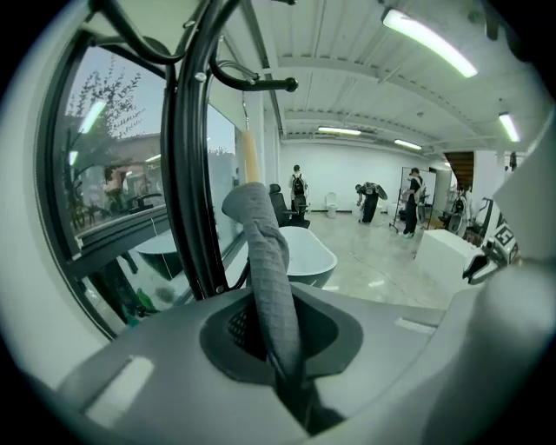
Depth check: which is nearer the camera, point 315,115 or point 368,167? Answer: point 315,115
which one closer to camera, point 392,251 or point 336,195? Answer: point 392,251
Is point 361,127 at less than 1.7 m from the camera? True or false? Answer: false
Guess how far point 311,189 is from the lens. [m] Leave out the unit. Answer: 4.38
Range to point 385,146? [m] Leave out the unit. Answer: 3.45
